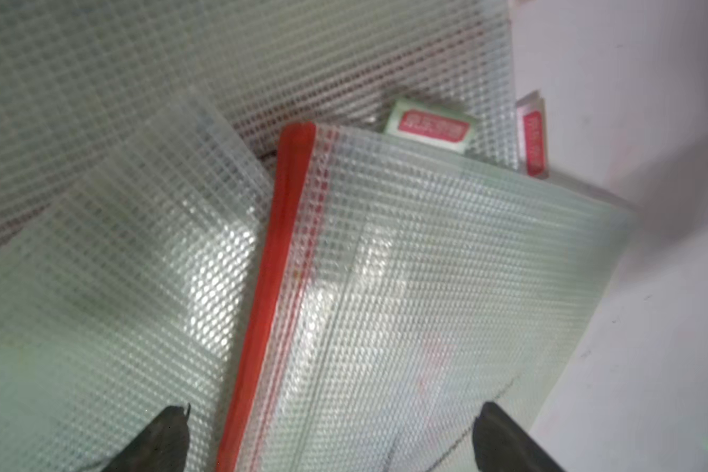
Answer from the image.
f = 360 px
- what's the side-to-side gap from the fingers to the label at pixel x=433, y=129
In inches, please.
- right 1.3 in
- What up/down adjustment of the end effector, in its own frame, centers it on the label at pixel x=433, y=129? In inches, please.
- up 2.4 in
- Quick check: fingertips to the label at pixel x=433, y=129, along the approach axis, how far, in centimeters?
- 5.7 cm
